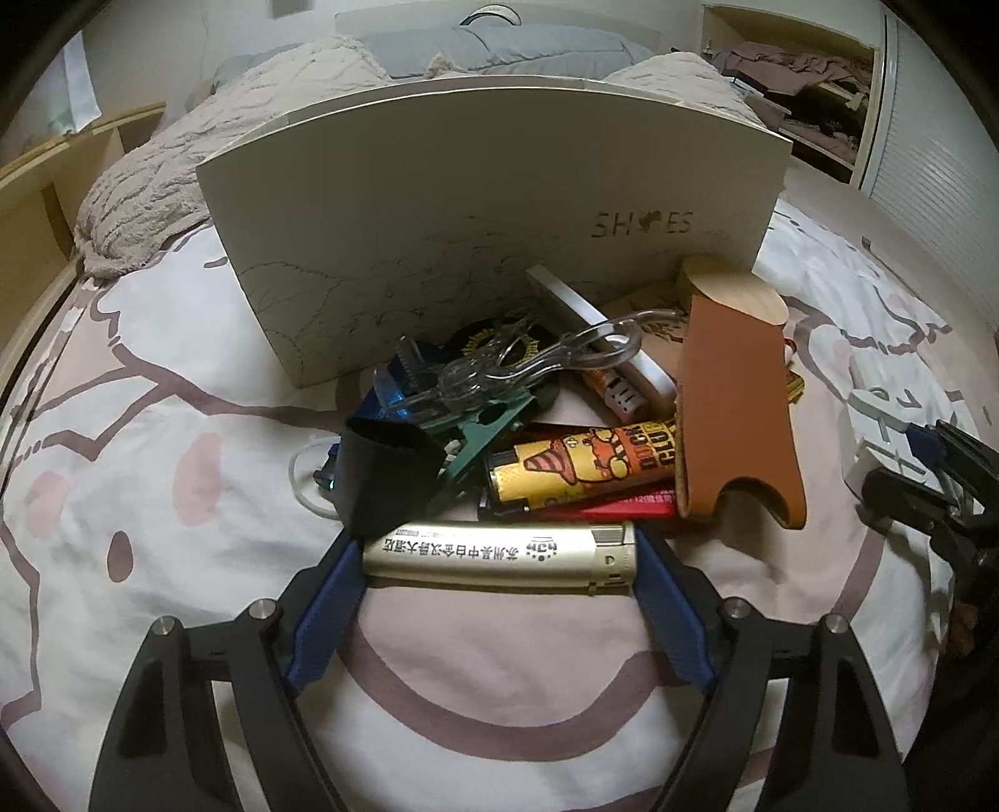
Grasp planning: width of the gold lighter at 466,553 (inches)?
around 0.7 inches
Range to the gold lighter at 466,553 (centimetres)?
around 10.2 centimetres
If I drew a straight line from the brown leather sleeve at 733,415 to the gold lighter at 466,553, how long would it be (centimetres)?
around 9.4 centimetres
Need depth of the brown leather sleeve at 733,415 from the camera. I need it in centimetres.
around 10.8 centimetres
